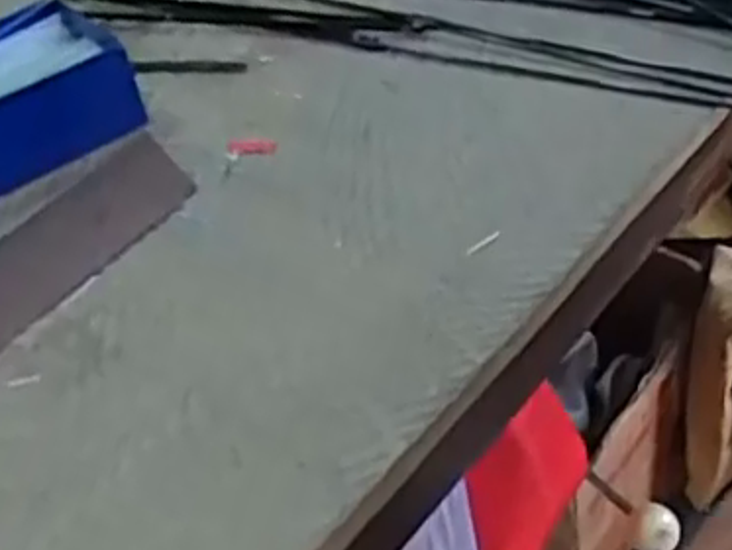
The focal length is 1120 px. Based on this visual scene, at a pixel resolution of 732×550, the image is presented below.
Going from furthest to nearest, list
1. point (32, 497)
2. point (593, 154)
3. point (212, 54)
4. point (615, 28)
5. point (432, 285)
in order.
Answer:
point (212, 54), point (615, 28), point (593, 154), point (432, 285), point (32, 497)

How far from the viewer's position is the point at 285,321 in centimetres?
45.6

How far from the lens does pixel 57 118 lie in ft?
1.83

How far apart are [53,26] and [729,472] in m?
0.86

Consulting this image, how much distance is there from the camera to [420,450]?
39.6 centimetres

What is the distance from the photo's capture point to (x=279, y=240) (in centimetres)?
49.6

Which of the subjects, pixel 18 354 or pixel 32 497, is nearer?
pixel 32 497

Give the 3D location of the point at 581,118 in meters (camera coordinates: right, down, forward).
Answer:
(0.103, -0.074, 0.522)

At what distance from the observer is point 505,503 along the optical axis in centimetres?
87.9

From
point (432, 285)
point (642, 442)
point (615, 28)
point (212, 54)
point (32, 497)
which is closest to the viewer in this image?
point (32, 497)

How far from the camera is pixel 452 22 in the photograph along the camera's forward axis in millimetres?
611

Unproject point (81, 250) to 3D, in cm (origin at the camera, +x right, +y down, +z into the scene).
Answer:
(-11.8, -1.2, 49.2)

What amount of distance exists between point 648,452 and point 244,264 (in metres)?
0.78

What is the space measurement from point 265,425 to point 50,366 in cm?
9.9

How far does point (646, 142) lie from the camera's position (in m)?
0.50

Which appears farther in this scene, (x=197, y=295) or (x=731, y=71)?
(x=731, y=71)

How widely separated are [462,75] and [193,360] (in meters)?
0.22

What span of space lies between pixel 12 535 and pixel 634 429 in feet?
2.74

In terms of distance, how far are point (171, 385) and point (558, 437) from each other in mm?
508

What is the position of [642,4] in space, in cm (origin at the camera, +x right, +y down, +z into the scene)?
(14.9, -14.5, 58.1)

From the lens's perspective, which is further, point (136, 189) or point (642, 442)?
point (642, 442)

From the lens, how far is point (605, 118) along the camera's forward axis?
0.52 metres

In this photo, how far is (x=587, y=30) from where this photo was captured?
0.57 meters
